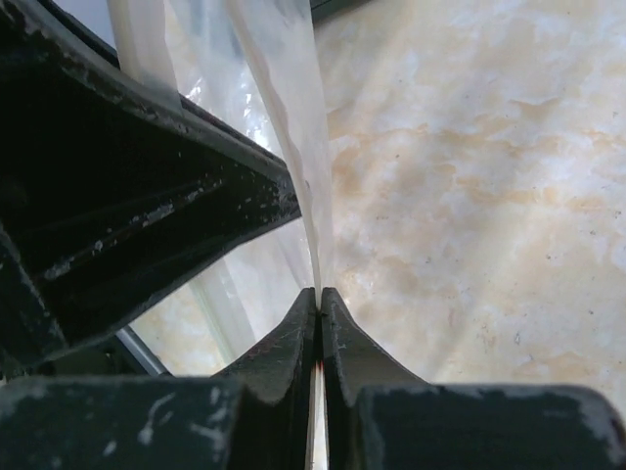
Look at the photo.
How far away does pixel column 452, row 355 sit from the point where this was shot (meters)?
The depth is 0.250 meters.

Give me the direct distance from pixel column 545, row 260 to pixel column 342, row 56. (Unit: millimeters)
I get 214 millimeters.

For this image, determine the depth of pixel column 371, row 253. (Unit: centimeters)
I'd say 28.9 centimeters.

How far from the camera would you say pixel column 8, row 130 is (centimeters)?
The depth is 7.6 centimeters.

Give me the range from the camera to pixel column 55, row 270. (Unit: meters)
Estimated at 0.092 meters.

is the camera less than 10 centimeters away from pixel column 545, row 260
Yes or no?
No.

